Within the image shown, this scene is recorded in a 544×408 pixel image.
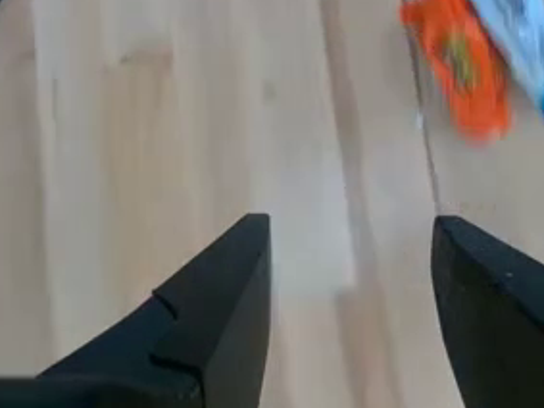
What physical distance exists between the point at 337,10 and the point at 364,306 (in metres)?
0.154

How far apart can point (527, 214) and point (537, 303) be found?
0.240 meters

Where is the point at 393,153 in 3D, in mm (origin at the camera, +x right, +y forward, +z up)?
(62, 314, 26)

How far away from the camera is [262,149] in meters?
0.335

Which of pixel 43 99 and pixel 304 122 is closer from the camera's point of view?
pixel 304 122

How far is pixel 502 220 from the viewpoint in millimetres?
298

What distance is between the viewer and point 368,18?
319 millimetres

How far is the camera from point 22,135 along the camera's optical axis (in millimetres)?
382

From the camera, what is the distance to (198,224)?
34.6cm

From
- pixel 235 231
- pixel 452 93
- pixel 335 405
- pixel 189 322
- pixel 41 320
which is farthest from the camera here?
pixel 41 320

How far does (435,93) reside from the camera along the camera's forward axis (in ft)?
1.010

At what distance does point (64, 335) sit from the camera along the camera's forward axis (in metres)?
0.370

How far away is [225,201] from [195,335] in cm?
27.3

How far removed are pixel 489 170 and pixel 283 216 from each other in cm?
10.7

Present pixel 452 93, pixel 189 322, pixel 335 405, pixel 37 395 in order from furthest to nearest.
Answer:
pixel 335 405 > pixel 452 93 > pixel 189 322 > pixel 37 395

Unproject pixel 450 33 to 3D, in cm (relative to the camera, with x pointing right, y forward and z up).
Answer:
(8.6, 29.0, 8.1)

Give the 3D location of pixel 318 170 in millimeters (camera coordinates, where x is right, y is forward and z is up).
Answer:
(24, 326, 18)

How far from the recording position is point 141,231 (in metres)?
0.356

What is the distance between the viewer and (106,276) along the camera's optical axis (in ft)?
1.189

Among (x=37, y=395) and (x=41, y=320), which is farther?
(x=41, y=320)

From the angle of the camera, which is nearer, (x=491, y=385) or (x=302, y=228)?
(x=491, y=385)

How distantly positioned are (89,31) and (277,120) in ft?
0.427

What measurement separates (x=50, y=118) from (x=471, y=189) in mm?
244
